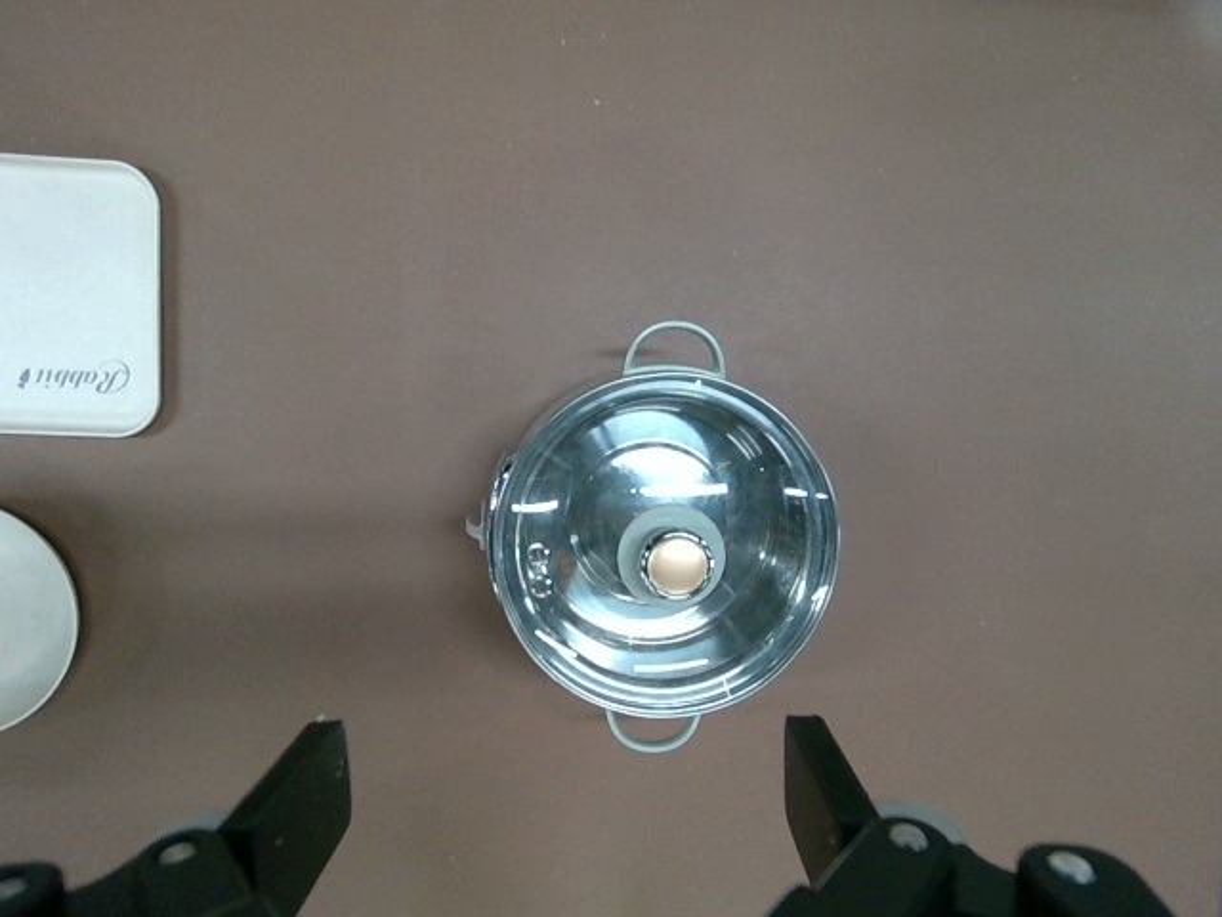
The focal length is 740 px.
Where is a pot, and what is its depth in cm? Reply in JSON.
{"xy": [655, 530], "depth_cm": 46.8}
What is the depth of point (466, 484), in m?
0.630
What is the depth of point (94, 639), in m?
0.621
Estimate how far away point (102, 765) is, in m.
0.629
